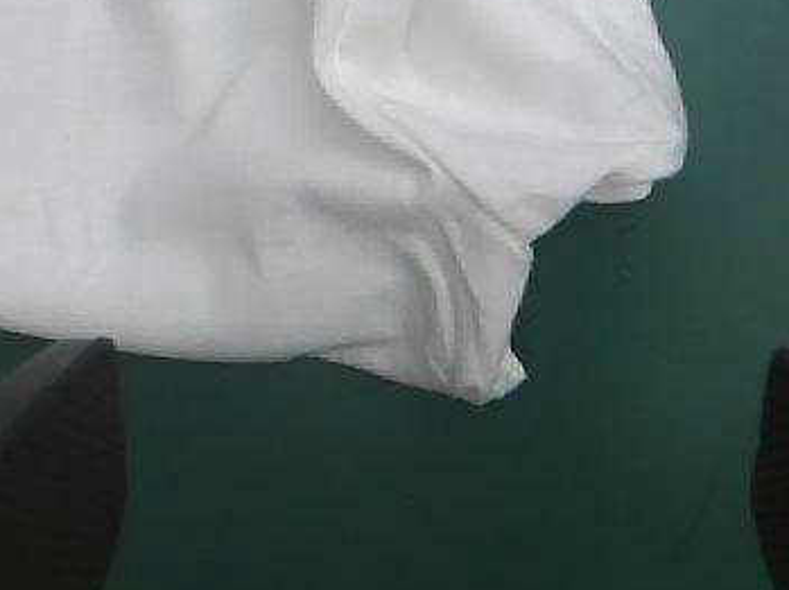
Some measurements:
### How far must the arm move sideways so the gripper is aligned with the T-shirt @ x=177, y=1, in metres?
From here, 0.063 metres to the left.

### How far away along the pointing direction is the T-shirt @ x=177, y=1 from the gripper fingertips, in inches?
Still 6.4 inches.

